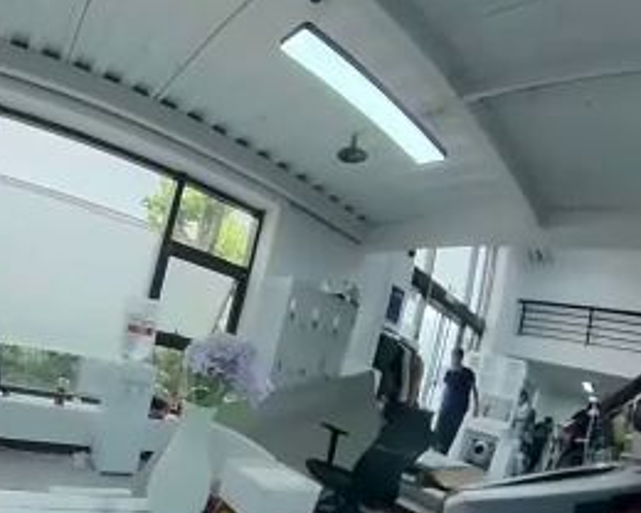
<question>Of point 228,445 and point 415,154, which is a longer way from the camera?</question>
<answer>point 415,154</answer>
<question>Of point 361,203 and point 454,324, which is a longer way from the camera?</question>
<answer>point 454,324</answer>
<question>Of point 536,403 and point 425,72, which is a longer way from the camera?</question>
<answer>point 536,403</answer>
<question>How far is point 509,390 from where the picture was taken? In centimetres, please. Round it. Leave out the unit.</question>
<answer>620</answer>
